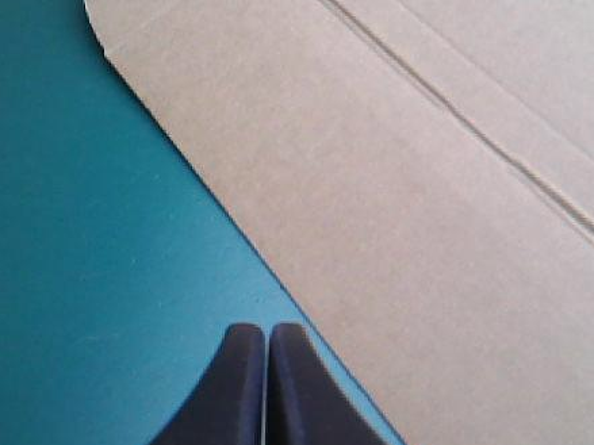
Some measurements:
I need the actual distance from point x=30, y=325 to point x=394, y=134, not the on-screen one. Report lengths in centimeters. Leave out the unit.
17.5
Do you think point x=30, y=325 or point x=62, y=134 is closer to the camera?
point x=30, y=325
point x=367, y=432 or point x=209, y=291 nearer to camera
point x=367, y=432
Looking at this photo, would you say point x=394, y=134 is nearer to the camera than point x=134, y=396? Return a boolean.
false
what is distance of point x=10, y=245 to the camera
Report lengths in centimeters. Leave out the unit.
27.1
